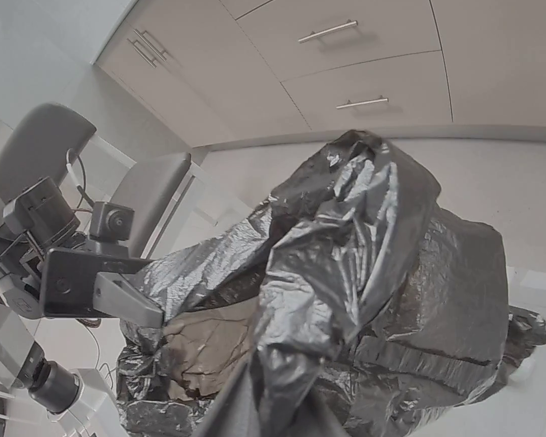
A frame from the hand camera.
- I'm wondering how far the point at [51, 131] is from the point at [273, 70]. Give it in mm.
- 675 millimetres
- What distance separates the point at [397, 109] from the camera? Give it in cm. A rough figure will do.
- It's about 64 centimetres away.
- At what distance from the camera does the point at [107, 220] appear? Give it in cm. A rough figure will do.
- Roughly 18 centimetres.
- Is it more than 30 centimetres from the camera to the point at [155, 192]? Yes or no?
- yes
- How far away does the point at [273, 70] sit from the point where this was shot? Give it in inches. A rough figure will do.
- The depth is 27 inches.
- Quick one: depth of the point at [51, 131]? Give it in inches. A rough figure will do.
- Roughly 23 inches.
